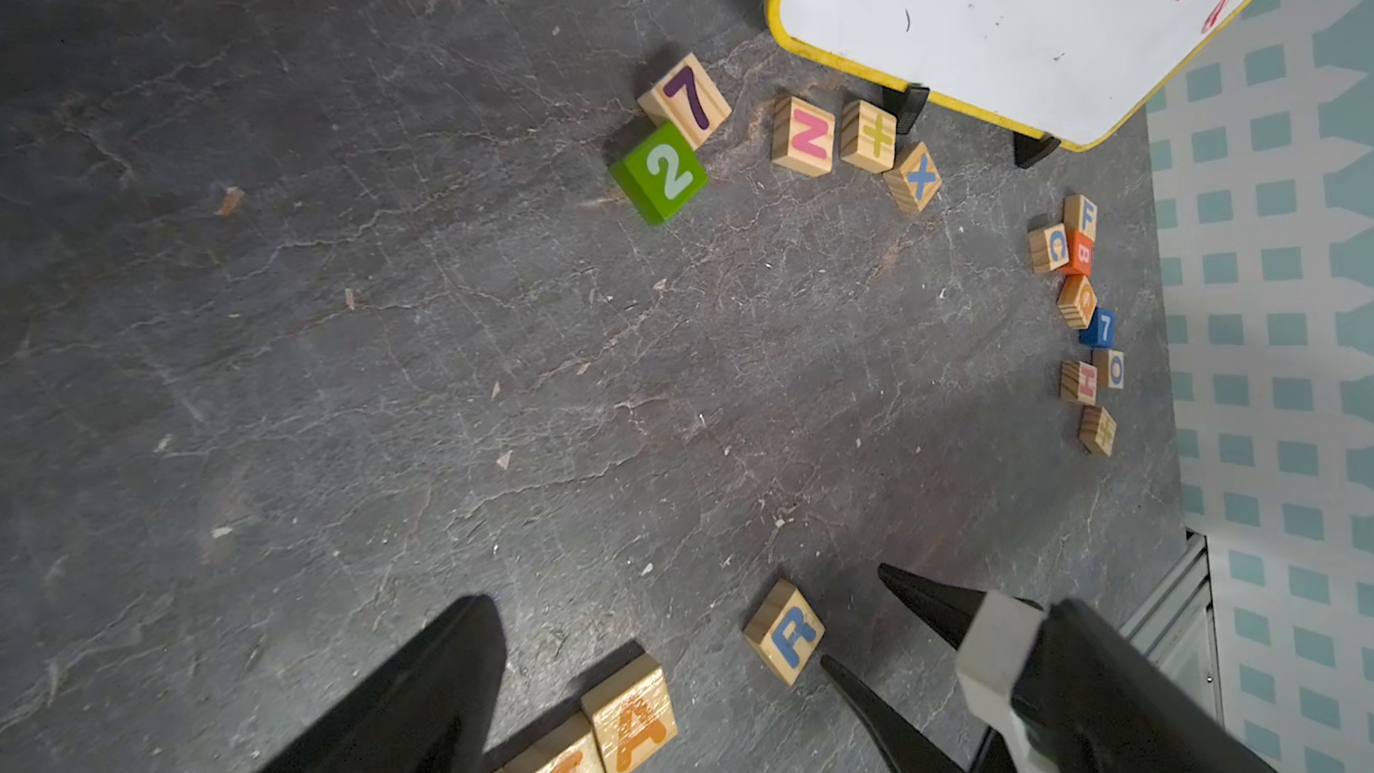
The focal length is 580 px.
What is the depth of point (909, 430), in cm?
35.6
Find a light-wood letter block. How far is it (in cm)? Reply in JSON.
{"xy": [786, 631], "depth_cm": 27.6}
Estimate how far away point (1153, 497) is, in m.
0.577
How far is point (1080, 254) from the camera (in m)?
0.471
